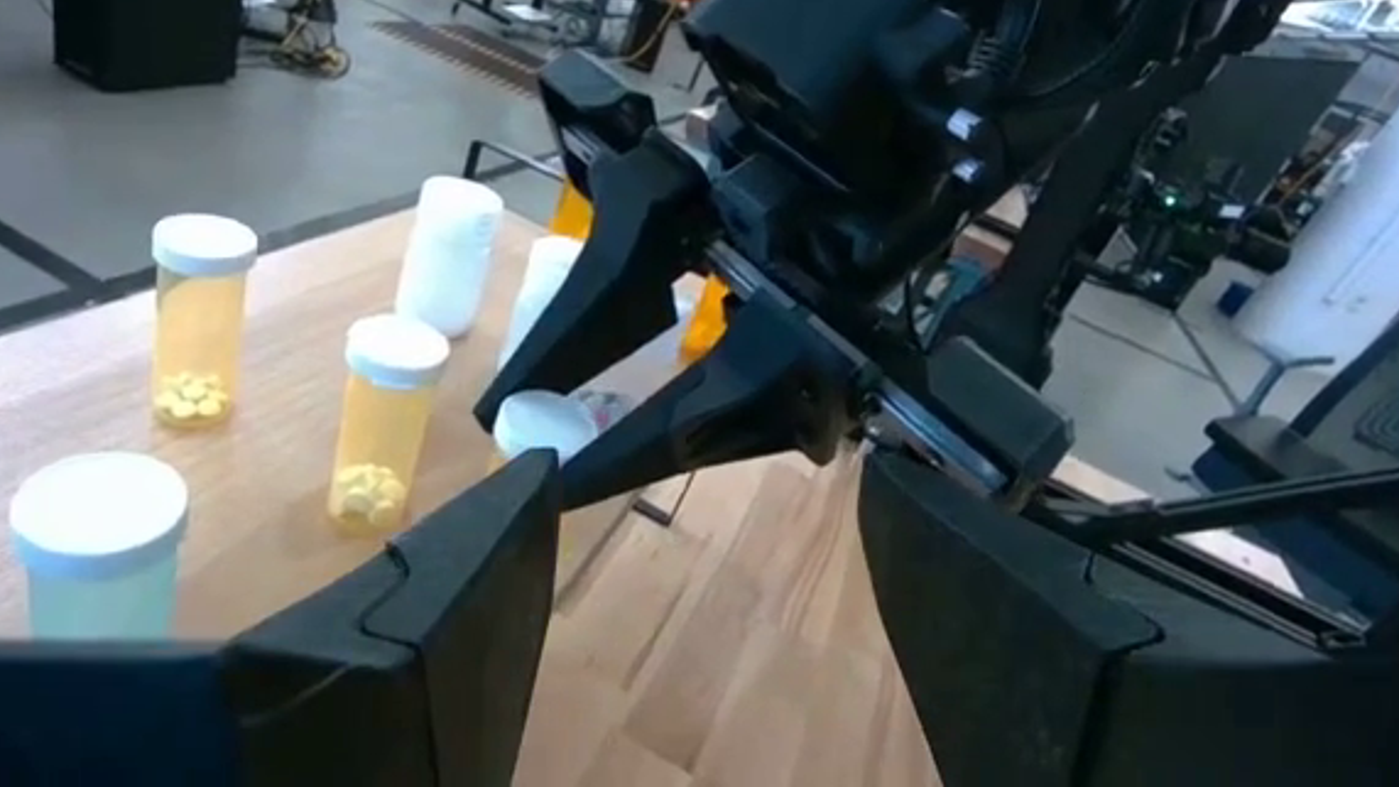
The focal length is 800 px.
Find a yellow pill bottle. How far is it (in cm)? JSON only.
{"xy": [202, 243], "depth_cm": 22.3}
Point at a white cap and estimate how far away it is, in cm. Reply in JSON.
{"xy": [99, 508], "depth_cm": 13.8}
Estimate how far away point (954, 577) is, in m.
0.08
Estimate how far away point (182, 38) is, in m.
2.85
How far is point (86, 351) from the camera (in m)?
0.26
